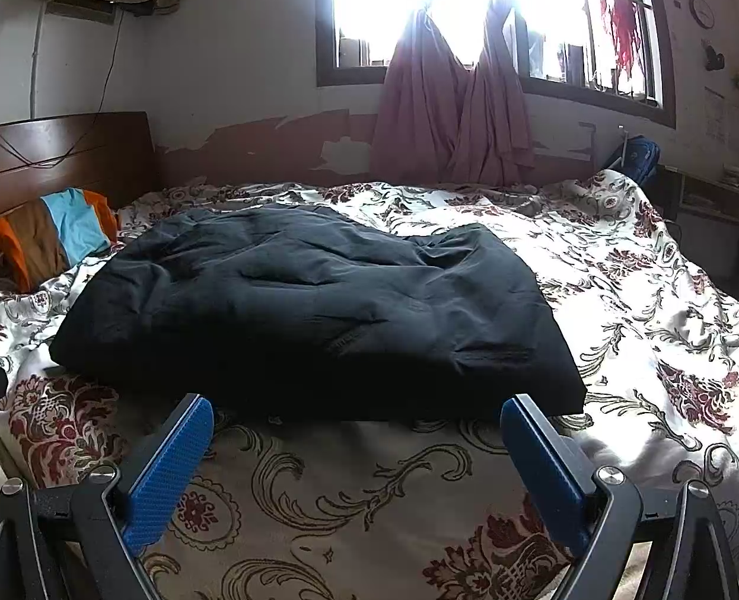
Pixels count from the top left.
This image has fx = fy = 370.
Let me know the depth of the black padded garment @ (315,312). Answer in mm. approx. 273 mm
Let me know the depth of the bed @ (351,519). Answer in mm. approx. 220 mm
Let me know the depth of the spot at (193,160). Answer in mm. approx. 1539 mm
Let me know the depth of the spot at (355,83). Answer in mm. approx. 1358 mm
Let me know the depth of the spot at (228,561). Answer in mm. approx. 204 mm
